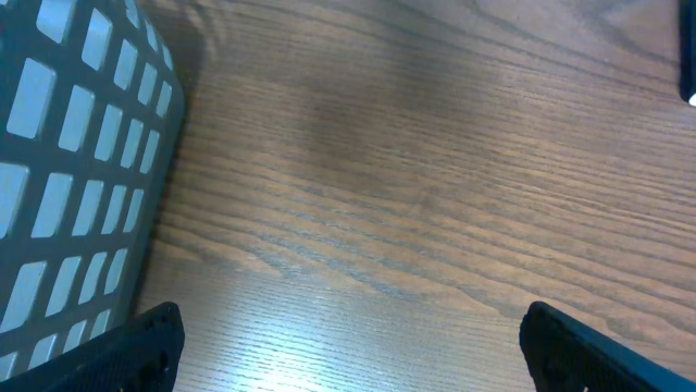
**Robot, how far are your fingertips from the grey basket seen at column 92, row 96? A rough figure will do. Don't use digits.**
One hundred forty-four millimetres

